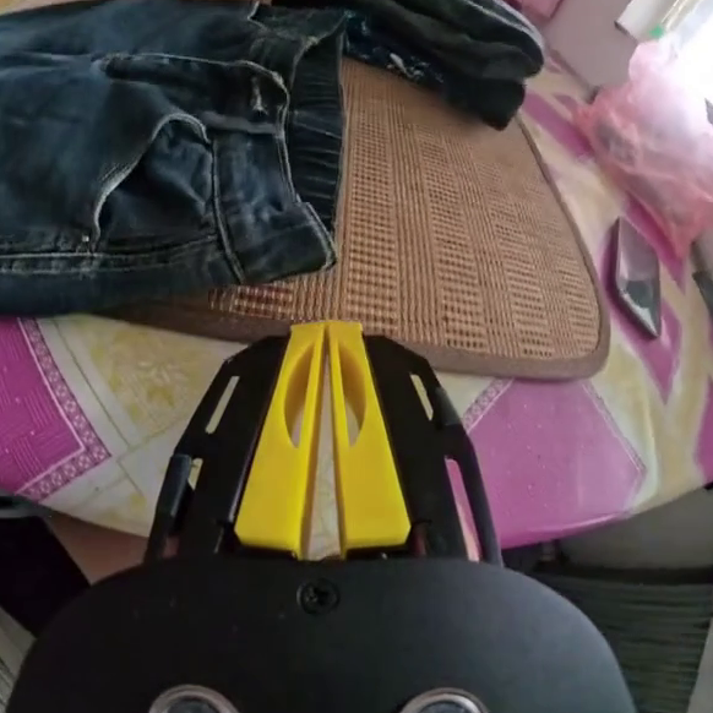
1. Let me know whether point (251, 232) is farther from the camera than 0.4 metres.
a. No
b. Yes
a. No
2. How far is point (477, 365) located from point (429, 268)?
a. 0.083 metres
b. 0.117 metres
a. 0.083 metres
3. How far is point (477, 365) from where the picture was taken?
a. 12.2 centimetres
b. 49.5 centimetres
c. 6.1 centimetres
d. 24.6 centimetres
d. 24.6 centimetres
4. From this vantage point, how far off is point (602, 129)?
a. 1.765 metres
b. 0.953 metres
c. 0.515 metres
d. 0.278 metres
c. 0.515 metres
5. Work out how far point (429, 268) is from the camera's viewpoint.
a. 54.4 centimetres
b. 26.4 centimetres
b. 26.4 centimetres
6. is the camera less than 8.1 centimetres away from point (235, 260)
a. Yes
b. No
b. No
